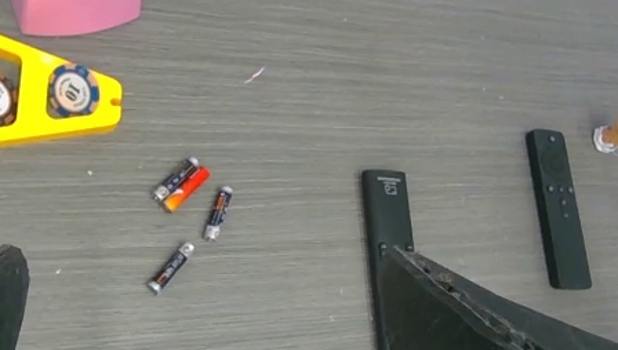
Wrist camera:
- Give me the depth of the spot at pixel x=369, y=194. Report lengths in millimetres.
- 492 mm
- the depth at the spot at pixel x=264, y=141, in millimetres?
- 476 mm
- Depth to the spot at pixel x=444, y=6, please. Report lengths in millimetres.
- 610 mm
